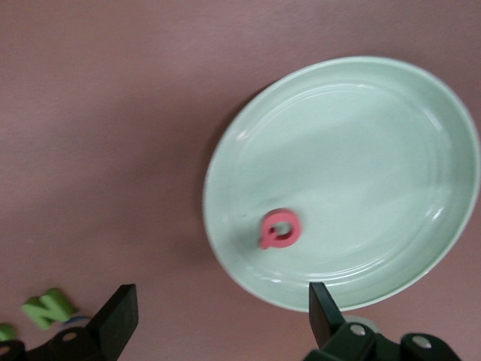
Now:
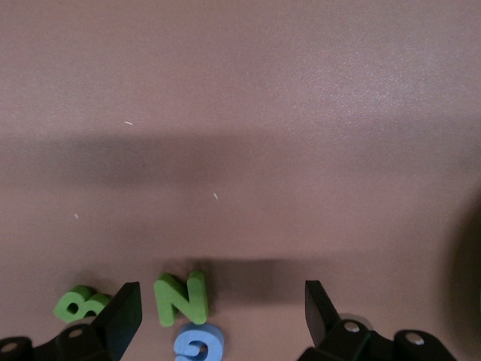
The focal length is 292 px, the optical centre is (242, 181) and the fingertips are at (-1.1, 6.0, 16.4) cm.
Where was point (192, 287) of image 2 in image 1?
[47, 301]
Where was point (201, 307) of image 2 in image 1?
[62, 311]
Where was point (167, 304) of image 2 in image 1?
[38, 316]
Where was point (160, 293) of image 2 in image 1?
[29, 312]
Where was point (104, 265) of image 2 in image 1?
out of view
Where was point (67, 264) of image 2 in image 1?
out of view
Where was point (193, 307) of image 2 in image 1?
[57, 312]
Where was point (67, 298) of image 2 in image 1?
out of view
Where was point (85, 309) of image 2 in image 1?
out of view
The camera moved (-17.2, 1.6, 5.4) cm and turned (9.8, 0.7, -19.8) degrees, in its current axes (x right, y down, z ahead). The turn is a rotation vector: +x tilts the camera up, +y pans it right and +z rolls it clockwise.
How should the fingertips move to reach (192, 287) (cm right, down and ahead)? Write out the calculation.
Match in image 1: (47, 301)
Lens distortion: small
With the camera's turn undone = (47, 301) rotated by (-9.8, -0.7, 19.8) degrees = (-12, 282)
Shift in x = -12 - 192 = -204 px
Pixels from centre = -12 - 242 = -254 px
Depth = (focal length * move right - pixels from centre * move ahead) / shift = (292 * (-17.2) - (-254) * 5.4) / (-204) = (-5022.4 - (-1371.6)) / (-204) = -3650.8 / (-204) = 17.9 cm
Right of the camera = (x - centre x) * depth / focal length = (192 - 242) * 17.9 / 292 = -3.1 cm
Down from the camera = (y - centre y) * depth / focal length = (287 - 181) * 17.9 / 292 = 6.5 cm
Offset = (right, down, depth) - fingertips = (-3.1, 6.5, 17.9) - (-1.1, 6.0, 16.4) = (-2.0, 0.5, 1.5) cm
Between the fingers? maybe
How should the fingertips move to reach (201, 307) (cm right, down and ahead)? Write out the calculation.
Match in image 1: (62, 311)
Lens distortion: small
With the camera's turn undone = (62, 311) rotated by (-9.8, -0.7, 19.8) degrees = (-2, 298)
Shift in x = -2 - 201 = -203 px
Pixels from centre = -2 - 242 = -244 px
Depth = (focal length * move right - pixels from centre * move ahead) / shift = (292 * (-17.2) - (-244) * 5.4) / (-203) = (-5022.4 - (-1317.6)) / (-203) = -3704.8 / (-203) = 18.3 cm
Right of the camera = (x - centre x) * depth / focal length = (201 - 242) * 18.3 / 292 = -2.6 cm
Down from the camera = (y - centre y) * depth / focal length = (307 - 181) * 18.3 / 292 = 7.9 cm
Offset = (right, down, depth) - fingertips = (-2.6, 7.9, 18.3) - (-1.1, 6.0, 16.4) = (-1.5, 1.9, 1.9) cm
Between the fingers? no
